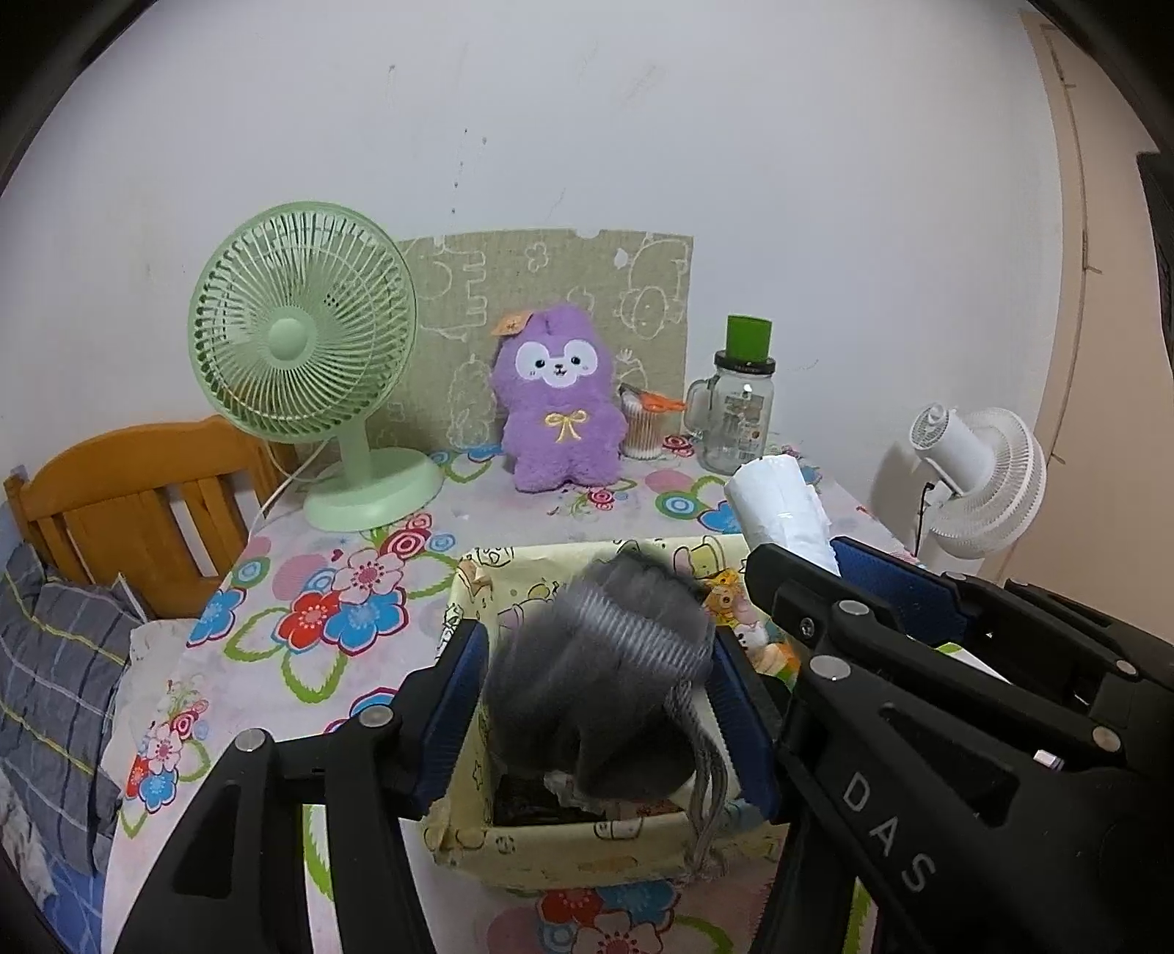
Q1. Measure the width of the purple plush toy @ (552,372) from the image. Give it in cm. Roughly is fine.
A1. Roughly 12 centimetres.

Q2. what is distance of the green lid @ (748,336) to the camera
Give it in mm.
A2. Roughly 446 millimetres.

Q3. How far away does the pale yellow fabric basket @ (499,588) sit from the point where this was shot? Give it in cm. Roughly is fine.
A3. Roughly 24 centimetres.

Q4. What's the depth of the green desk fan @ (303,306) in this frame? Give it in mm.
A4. Roughly 270 millimetres.

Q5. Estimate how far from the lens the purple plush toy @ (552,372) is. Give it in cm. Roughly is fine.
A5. Roughly 47 centimetres.

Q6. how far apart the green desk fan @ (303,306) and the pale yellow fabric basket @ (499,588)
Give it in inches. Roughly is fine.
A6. Roughly 10 inches.

